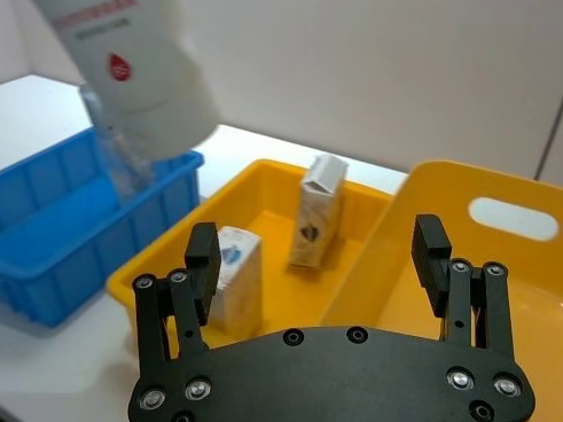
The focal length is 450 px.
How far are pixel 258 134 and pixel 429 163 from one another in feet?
1.096

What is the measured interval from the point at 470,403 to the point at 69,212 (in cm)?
53.7

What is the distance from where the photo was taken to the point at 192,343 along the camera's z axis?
14.0 centimetres

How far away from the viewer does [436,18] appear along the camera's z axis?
474mm

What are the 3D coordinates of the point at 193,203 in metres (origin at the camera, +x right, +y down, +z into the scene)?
(-0.103, -0.009, 0.533)

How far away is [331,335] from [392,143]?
1.668 ft

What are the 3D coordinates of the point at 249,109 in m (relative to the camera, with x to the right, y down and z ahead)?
(-0.048, -0.154, 0.677)

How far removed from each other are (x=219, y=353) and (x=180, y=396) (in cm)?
1.4

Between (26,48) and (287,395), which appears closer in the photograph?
(287,395)

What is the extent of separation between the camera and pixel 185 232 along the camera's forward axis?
0.412 meters

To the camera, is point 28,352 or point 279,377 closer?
point 279,377

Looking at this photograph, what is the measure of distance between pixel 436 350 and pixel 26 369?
377mm

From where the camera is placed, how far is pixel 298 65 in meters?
0.593

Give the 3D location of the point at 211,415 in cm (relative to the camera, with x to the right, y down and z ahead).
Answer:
(-1.5, 4.6, 10.3)

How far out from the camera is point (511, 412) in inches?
3.74

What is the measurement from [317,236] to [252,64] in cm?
31.1

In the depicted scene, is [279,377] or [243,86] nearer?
[279,377]

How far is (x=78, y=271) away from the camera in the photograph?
0.412 m

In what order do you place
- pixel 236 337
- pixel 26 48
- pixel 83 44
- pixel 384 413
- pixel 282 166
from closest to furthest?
pixel 384 413
pixel 83 44
pixel 236 337
pixel 282 166
pixel 26 48

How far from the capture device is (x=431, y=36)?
486 mm

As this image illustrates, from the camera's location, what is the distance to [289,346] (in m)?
0.117

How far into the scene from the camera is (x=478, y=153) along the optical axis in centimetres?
54.1

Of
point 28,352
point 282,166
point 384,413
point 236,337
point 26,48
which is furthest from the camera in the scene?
point 26,48
